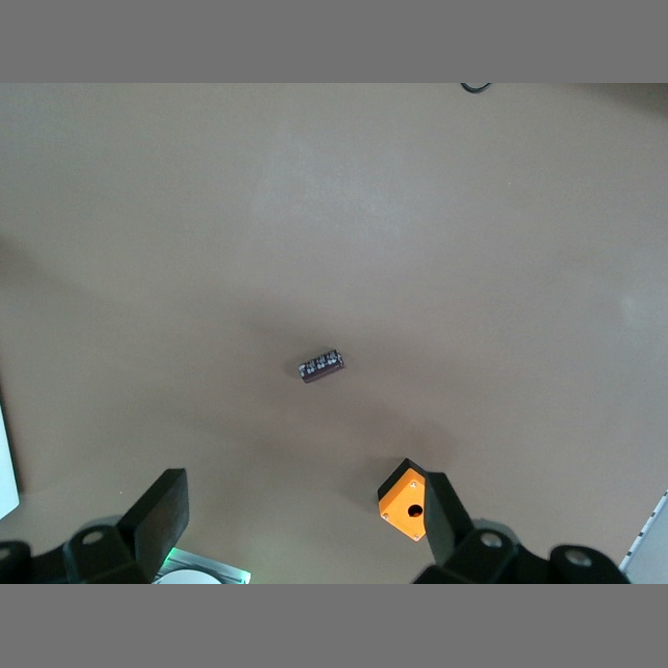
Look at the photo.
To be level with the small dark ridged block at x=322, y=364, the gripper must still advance 42.0 centimeters.
